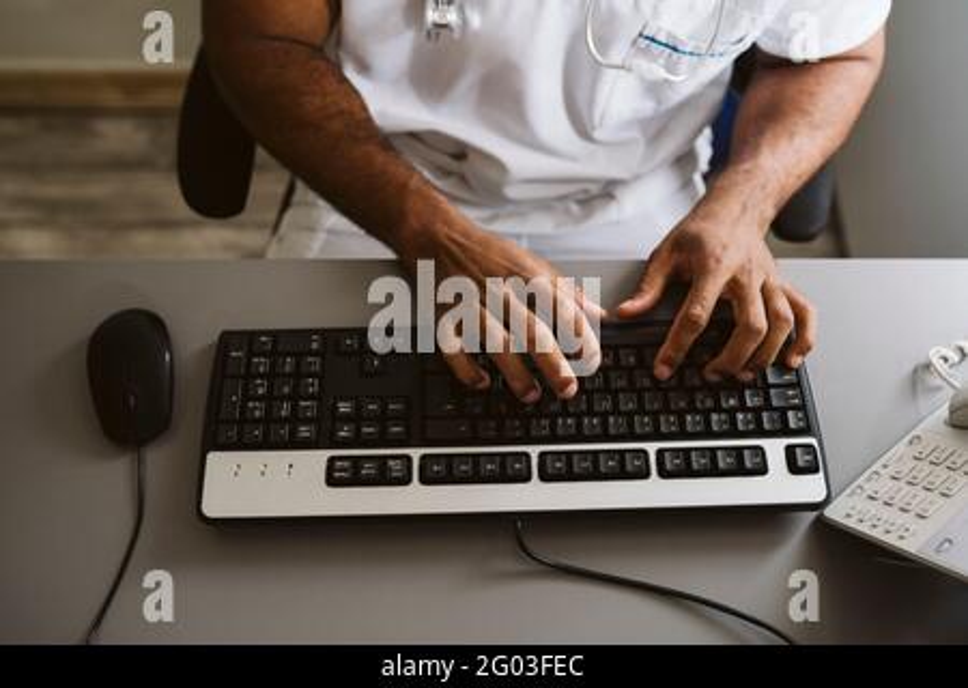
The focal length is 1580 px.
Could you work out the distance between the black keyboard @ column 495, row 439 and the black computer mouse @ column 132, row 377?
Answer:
0.9 feet
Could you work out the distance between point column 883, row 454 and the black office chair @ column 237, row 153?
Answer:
2.3 feet
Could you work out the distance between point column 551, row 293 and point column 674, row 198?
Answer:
1.3 feet
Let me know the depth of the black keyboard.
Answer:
3.7 feet
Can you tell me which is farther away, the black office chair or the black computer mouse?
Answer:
the black office chair
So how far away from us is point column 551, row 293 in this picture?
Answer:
4.0 feet
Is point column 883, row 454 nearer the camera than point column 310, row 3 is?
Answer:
yep
